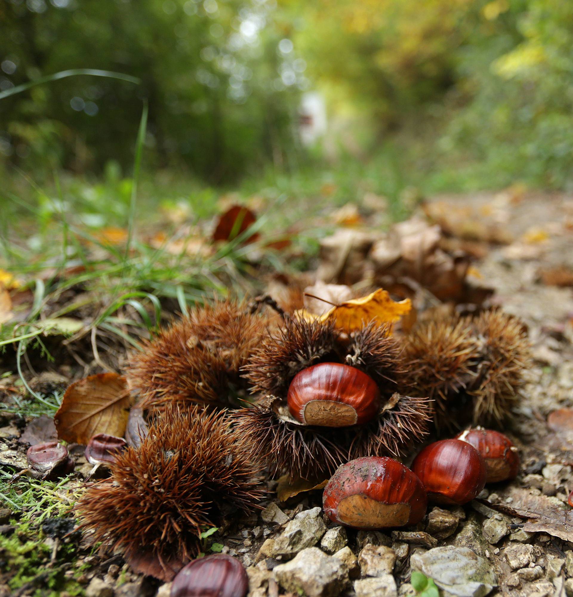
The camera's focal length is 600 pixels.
Comparing how far the gravel stone at pixel (299, 533) and the yellow fallen leaf at pixel (363, 311) are from the camera, the nearer is the gravel stone.
Between the spiky chestnut burr at pixel (324, 439) and the spot at pixel (391, 277), the more distant from the lens is the spot at pixel (391, 277).
Relative to the camera, the brown spiny husk at pixel (332, 442) sits at a depth of 192 millimeters.
The camera depth at the glossy brown chestnut at pixel (374, 494) is 170 millimeters.
The camera is separated from the spot at pixel (185, 473) by 175 millimeters.
The Euclidean distance from the gravel stone at pixel (299, 533) to the spiky chestnut burr at pixel (324, 439) measures 29 millimeters.
The photo places the spot at pixel (428, 260) at a depth of 286 millimeters.
The photo places the spot at pixel (280, 339) at a depth of 196 millimeters.
